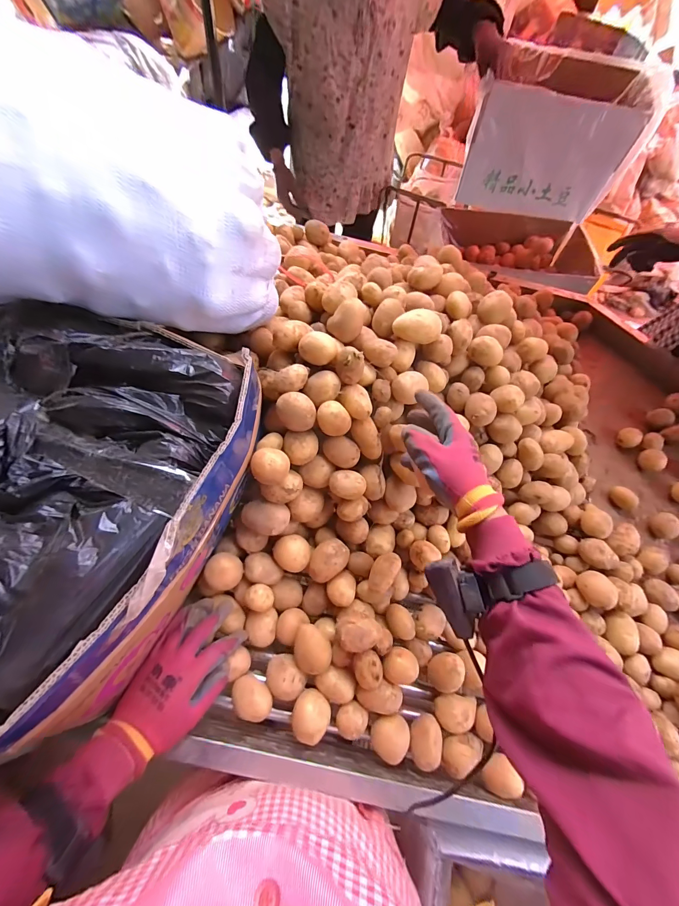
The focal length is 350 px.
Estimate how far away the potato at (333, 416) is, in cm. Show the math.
Endpoints: (333, 400), (333, 437)
True size ≈ 4.8 cm
Apparent size = 437 - 400 = 37 px
Distance = focal length · true size / apparent size = 350 · 4.8 / 37 = 45.4 cm
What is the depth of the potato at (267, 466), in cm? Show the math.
Endpoints: (250, 465), (290, 465)
True size ≈ 5.0 cm
Apparent size = 290 - 250 = 40 px
Distance = focal length · true size / apparent size = 350 · 5.0 / 40 = 43.8 cm
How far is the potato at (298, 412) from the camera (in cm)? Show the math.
Endpoints: (295, 391), (295, 432)
True size ≈ 5.2 cm
Apparent size = 432 - 391 = 41 px
Distance = focal length · true size / apparent size = 350 · 5.2 / 41 = 44.4 cm
